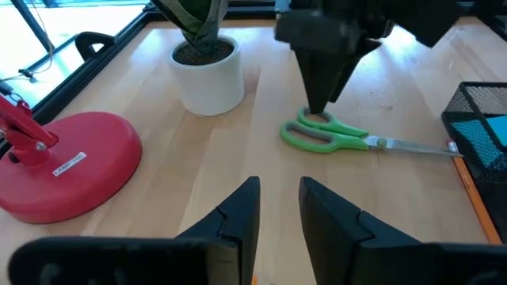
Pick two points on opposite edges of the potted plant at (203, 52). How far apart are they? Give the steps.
Actual size ~ 9.1 cm
Endpoints: (168, 61), (238, 44)
Apparent size = sqrt((238 - 168)**2 + (61 - 44)**2) = 72 px
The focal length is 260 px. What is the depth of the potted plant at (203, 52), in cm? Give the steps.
Distance from the camera = focal length * actual size / apparent size = 260 * 9.1 / 72 = 32.9 cm
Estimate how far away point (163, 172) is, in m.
0.293
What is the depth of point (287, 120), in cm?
34.1
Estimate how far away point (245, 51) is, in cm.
47.5
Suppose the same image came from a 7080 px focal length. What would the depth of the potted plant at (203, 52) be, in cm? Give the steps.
Distance from the camera = focal length * actual size / apparent size = 7080 * 9.1 / 72 = 894.8 cm
